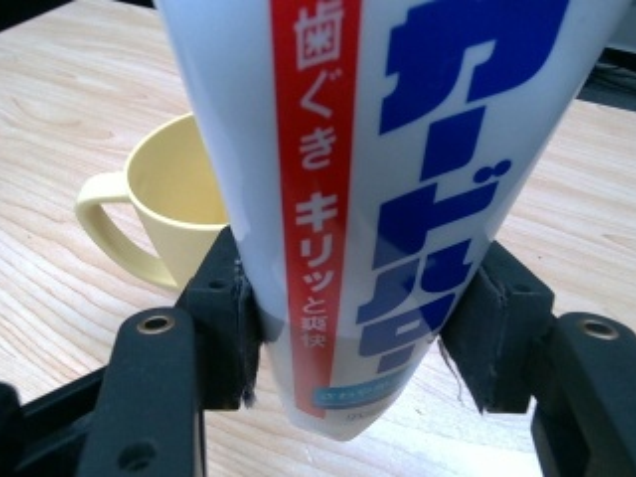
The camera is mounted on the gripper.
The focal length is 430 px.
what is distance of the toothpaste tube near (x=372, y=179) to the camera
It may not be in the frame, in which case answer 'None'.
I'd estimate 51 mm.
28 mm: is the surface at (x=56, y=454) farther than that from the camera? Answer yes or no.
Yes
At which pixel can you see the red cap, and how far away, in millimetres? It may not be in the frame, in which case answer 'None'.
None
